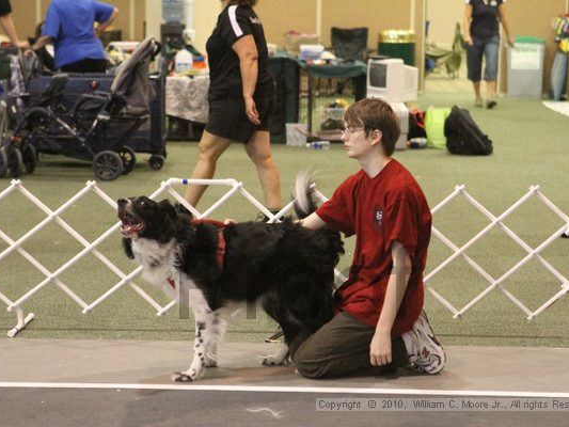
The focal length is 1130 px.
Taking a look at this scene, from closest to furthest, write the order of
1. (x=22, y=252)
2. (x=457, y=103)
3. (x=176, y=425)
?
(x=176, y=425), (x=22, y=252), (x=457, y=103)

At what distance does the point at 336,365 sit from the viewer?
3958 millimetres

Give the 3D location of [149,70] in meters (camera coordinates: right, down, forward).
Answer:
(-1.17, -1.24, 9.81)

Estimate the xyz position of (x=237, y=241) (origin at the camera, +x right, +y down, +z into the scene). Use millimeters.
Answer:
(-167, 100, 4001)

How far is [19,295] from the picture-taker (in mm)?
5151

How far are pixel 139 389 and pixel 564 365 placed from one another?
5.16 ft

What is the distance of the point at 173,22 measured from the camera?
43.3 ft

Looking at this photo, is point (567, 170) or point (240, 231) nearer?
point (240, 231)

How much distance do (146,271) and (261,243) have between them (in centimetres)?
41

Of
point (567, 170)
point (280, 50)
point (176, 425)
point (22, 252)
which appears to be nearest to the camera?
point (176, 425)

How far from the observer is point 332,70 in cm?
1130

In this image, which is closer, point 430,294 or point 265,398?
point 265,398

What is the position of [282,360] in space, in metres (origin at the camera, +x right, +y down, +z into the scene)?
(-0.01, 0.55, 4.18)

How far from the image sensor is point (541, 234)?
21.9 feet

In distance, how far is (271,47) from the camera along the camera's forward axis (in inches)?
454

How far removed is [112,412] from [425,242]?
122 cm

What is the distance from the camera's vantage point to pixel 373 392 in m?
3.81

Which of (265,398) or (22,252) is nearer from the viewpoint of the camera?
(265,398)

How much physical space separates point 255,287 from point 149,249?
0.41m

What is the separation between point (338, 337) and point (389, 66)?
755 cm

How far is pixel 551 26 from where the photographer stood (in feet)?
54.7

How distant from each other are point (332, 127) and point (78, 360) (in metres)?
7.36

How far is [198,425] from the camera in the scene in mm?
3493
